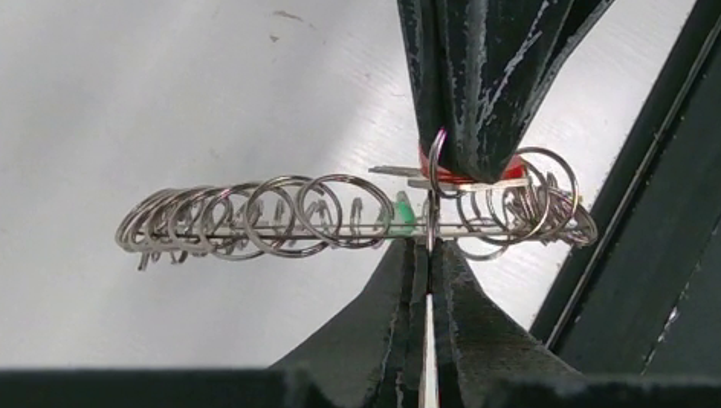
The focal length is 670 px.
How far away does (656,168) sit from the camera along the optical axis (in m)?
0.440

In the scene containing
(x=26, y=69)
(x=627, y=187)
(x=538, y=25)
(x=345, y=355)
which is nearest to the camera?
(x=345, y=355)

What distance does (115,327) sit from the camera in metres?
0.401

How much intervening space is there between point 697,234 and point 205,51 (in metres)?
0.349

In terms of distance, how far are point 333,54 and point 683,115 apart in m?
0.246

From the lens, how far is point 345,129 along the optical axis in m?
0.412

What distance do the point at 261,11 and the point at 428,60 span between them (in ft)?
1.005

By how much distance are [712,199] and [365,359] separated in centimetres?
44.0

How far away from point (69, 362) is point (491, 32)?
1.180 ft

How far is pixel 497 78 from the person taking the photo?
120 millimetres

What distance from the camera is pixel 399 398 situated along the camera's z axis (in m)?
0.067

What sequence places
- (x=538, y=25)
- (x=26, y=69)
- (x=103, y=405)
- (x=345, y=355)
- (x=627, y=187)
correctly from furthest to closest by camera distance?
(x=627, y=187)
(x=26, y=69)
(x=538, y=25)
(x=345, y=355)
(x=103, y=405)

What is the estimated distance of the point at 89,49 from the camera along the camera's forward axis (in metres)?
0.393

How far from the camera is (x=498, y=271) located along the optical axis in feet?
1.400

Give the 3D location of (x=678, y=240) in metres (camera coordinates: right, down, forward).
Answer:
(0.222, 0.026, 0.442)

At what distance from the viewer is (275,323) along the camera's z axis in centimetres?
41.1

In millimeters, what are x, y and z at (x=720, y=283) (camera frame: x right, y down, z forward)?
(255, 57, 446)

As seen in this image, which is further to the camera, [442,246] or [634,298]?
[634,298]

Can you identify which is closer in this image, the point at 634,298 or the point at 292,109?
the point at 292,109

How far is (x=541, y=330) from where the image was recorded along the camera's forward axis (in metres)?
0.433

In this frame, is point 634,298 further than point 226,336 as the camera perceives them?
Yes

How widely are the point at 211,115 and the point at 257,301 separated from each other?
114mm

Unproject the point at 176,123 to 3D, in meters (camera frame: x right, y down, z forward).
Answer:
(-0.106, -0.048, 0.400)
